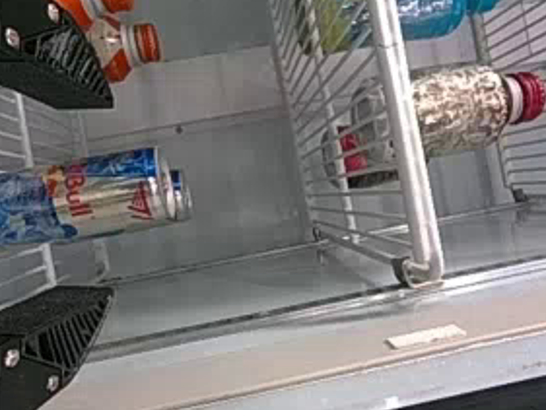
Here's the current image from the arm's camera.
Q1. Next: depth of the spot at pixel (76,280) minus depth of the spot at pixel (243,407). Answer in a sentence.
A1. The depth gap between the spot at pixel (243,407) and the farther spot at pixel (76,280) is 294 mm.

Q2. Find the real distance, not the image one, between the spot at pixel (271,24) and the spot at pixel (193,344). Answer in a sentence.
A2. Measured in 3D, the distance from the spot at pixel (271,24) to the spot at pixel (193,344) is 453 mm.

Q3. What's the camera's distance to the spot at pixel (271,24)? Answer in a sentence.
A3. The camera sees the spot at pixel (271,24) at a depth of 562 mm.

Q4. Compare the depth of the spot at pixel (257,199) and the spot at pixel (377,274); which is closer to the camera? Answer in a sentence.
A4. In the depth comparison of the spot at pixel (257,199) and the spot at pixel (377,274), the closer one is the spot at pixel (377,274).

